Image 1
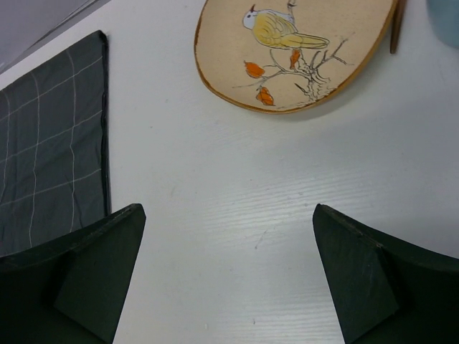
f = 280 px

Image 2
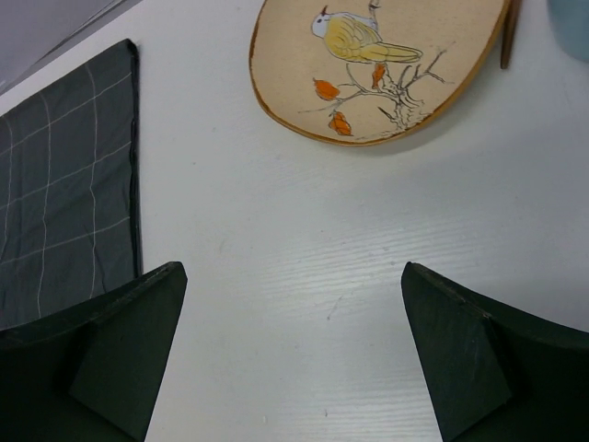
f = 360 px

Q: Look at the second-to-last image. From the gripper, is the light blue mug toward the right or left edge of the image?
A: right
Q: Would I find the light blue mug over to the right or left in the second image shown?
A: right
